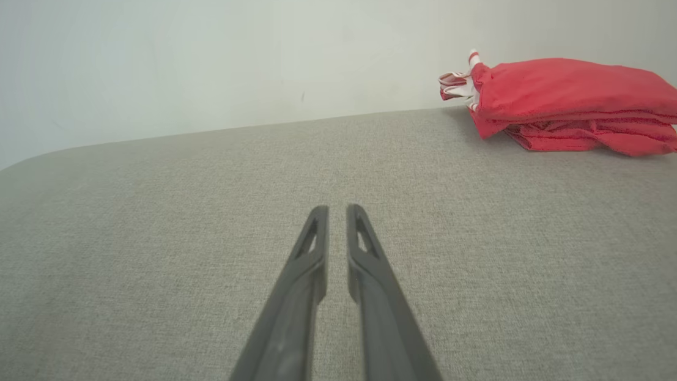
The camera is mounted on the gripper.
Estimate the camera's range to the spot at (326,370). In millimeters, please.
156

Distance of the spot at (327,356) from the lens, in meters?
0.162

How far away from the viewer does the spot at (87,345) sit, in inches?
7.4

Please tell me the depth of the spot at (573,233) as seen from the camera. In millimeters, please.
201

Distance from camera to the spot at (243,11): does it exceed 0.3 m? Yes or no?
yes

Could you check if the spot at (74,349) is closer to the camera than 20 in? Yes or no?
yes

